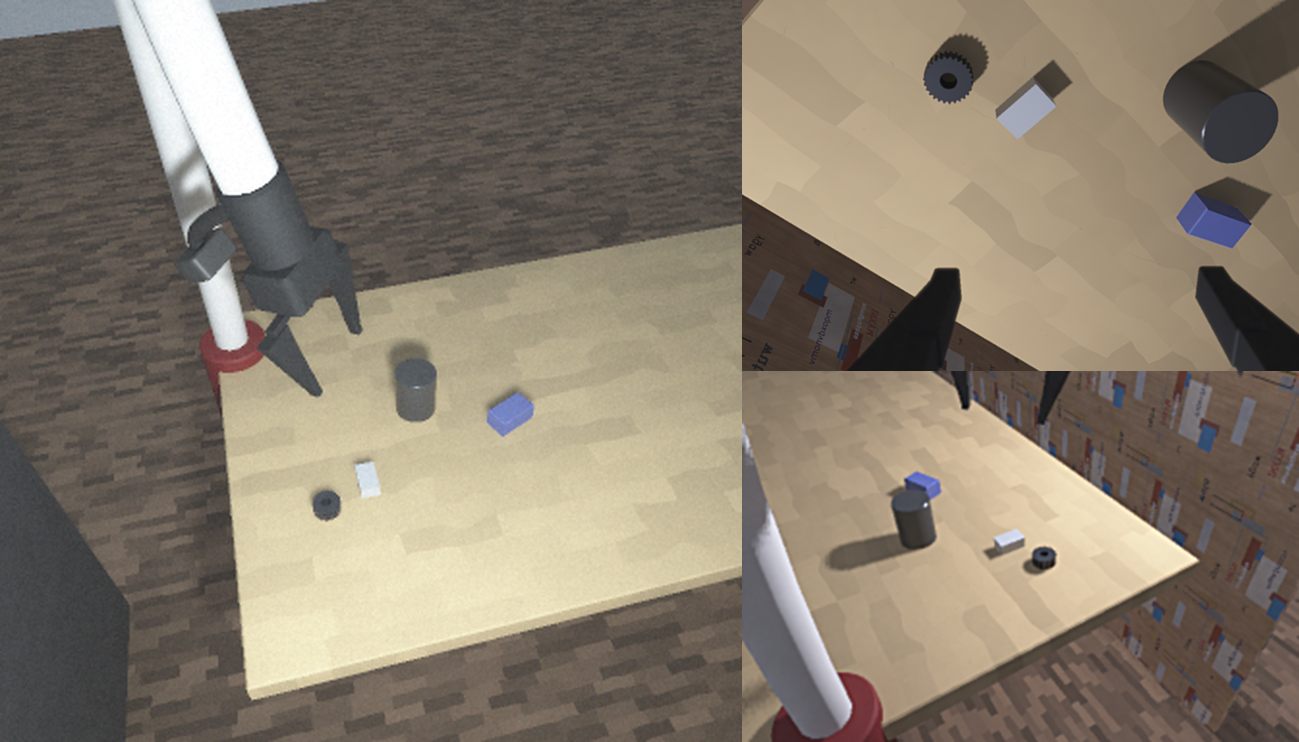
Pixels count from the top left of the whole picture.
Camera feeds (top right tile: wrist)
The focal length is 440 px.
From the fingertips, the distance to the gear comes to 7.3 inches.
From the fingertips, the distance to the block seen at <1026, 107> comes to 6.9 inches.
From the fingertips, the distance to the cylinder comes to 6.8 inches.
